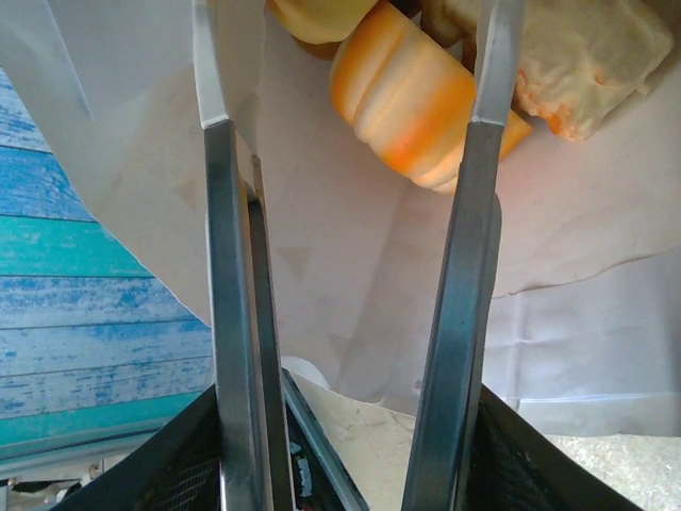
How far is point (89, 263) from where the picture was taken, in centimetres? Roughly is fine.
54

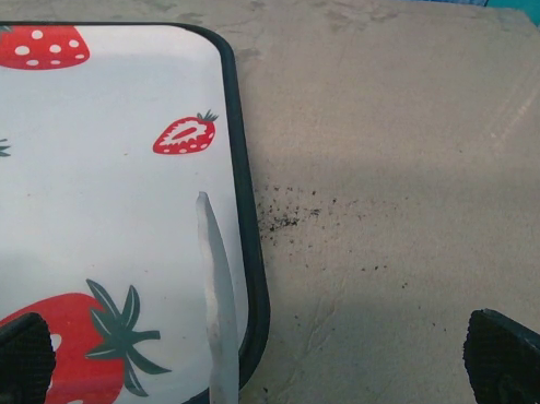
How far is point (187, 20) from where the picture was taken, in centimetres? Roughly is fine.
34

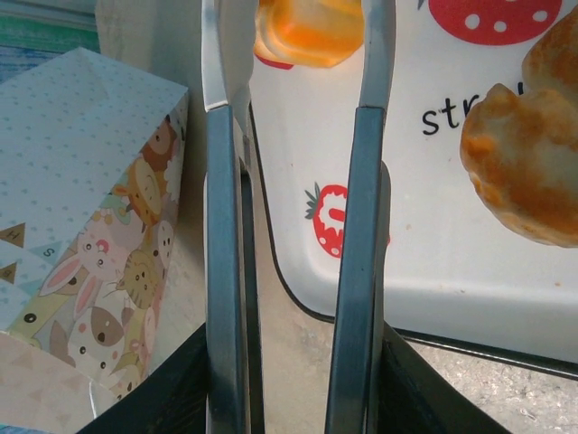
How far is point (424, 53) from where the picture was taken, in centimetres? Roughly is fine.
16

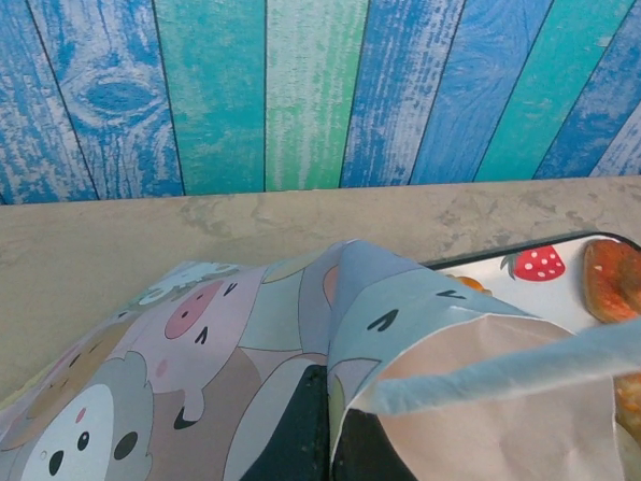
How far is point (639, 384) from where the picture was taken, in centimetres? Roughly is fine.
33

